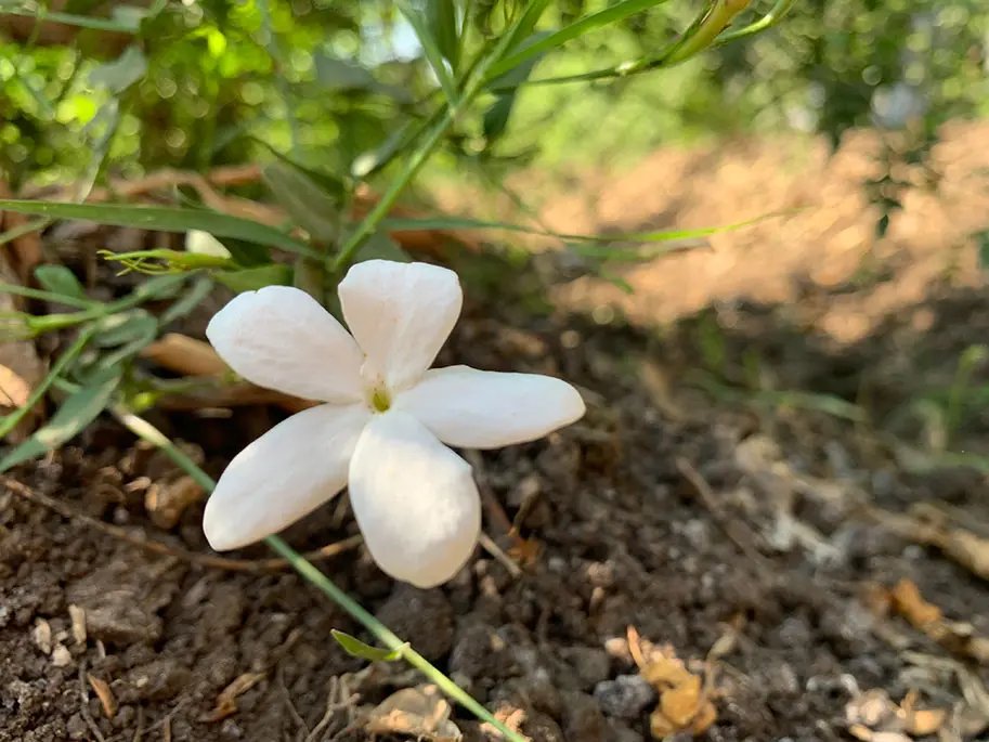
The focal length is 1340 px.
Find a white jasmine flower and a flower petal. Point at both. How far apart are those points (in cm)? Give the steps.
White jasmine flower: at (372, 416), depth ~ 13.7 cm
Flower petal: at (490, 405), depth ~ 13.2 cm
Offset across the image ~ 1.2 cm
Depth offset = 13.7 - 13.2 = 0.5 cm
Straight-line distance = sqrt(offset across the image**2 + depth offset**2) = sqrt(1.2**2 + 0.5**2) = 1.3 cm
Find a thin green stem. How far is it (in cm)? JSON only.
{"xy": [392, 192], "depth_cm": 15.1}
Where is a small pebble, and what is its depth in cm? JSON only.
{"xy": [624, 695], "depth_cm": 15.8}
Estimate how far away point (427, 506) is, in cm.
12.6
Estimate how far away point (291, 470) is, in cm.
13.2
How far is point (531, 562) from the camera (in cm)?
17.1
